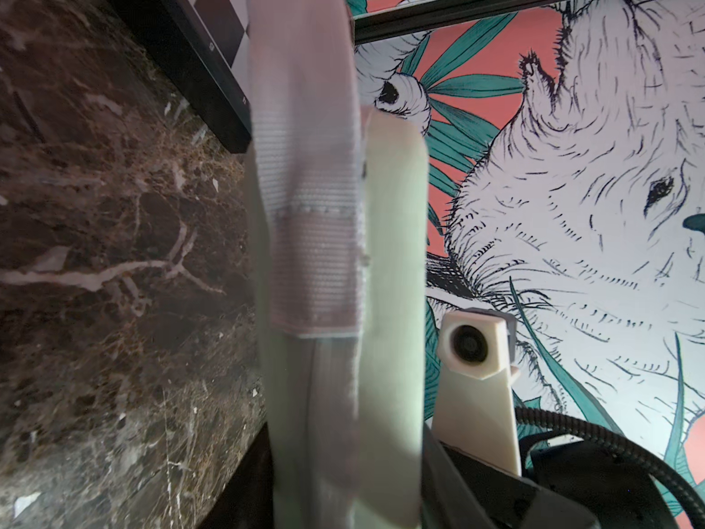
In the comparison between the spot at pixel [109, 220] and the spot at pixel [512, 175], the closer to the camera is the spot at pixel [109, 220].
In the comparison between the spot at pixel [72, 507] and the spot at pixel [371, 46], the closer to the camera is the spot at pixel [72, 507].
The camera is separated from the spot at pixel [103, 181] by 12.6 centimeters.
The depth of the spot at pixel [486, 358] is 15.0 centimeters.
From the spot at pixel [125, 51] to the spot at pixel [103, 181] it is 6.0 centimeters.
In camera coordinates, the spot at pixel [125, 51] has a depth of 13.5 centimeters.
